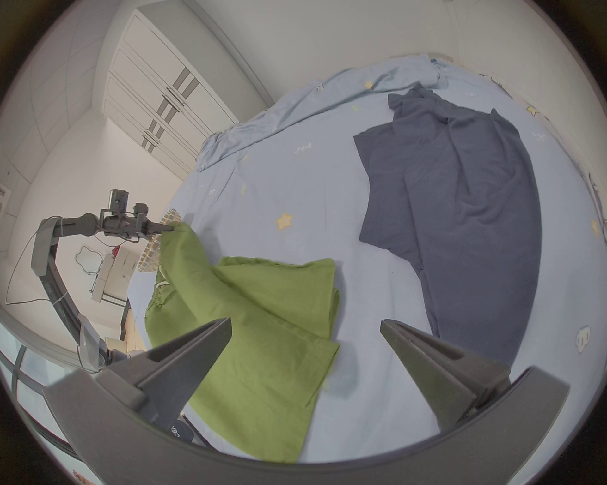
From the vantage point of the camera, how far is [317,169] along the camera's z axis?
32.6cm

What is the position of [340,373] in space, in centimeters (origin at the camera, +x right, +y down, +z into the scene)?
(3.9, 13.8, 14.2)

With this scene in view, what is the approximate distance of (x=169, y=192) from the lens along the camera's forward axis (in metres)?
1.980

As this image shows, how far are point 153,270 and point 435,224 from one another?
0.751 metres

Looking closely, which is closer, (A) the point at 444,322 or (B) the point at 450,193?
(A) the point at 444,322

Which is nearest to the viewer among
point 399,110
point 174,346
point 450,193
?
point 174,346

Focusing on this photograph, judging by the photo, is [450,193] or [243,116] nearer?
[450,193]

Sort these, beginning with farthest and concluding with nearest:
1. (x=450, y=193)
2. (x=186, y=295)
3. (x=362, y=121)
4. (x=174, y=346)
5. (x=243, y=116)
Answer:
(x=243, y=116) → (x=362, y=121) → (x=186, y=295) → (x=450, y=193) → (x=174, y=346)

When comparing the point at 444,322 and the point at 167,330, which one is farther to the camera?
the point at 167,330

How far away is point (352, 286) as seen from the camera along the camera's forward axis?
0.184 metres

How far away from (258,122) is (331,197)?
2.069ft

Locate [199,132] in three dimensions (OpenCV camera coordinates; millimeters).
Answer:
(-988, -1048, 1203)

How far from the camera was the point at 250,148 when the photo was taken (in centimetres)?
62.7

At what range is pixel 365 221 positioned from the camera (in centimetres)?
21.1

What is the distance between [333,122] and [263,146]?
277 millimetres

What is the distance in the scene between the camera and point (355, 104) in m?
0.420

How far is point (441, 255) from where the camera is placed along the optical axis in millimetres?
138

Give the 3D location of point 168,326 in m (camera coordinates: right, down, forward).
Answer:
(-0.313, 0.194, 0.287)

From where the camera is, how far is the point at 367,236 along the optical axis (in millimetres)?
200

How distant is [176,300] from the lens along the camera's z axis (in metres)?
0.325

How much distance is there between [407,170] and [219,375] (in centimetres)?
43.1

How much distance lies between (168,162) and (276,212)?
2.378 m

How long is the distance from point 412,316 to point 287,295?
0.143 m
